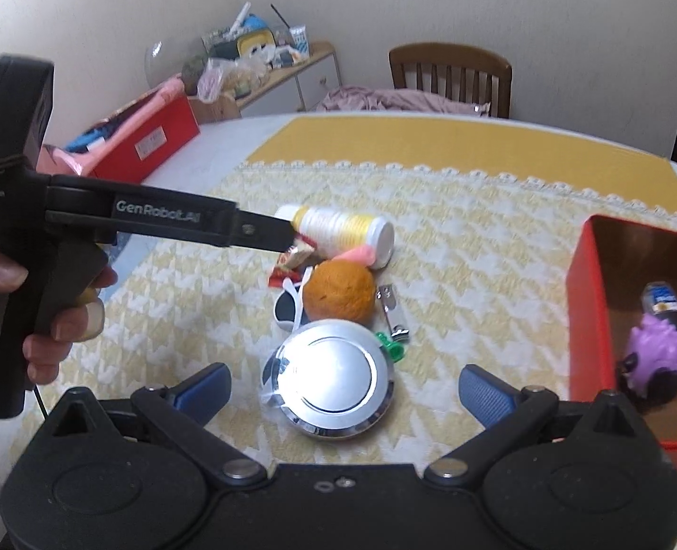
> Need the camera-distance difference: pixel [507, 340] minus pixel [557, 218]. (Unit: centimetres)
-7.7cm
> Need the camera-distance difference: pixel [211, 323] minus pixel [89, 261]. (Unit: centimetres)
15.6cm
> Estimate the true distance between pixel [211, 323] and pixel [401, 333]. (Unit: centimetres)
17.1cm
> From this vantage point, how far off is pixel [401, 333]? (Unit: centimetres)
24.9cm
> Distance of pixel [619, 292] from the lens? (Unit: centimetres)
22.8cm
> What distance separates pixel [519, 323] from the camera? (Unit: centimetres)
24.3cm
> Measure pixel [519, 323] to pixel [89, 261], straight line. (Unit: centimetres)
28.7cm
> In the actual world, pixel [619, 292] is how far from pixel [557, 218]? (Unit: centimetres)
11.3cm
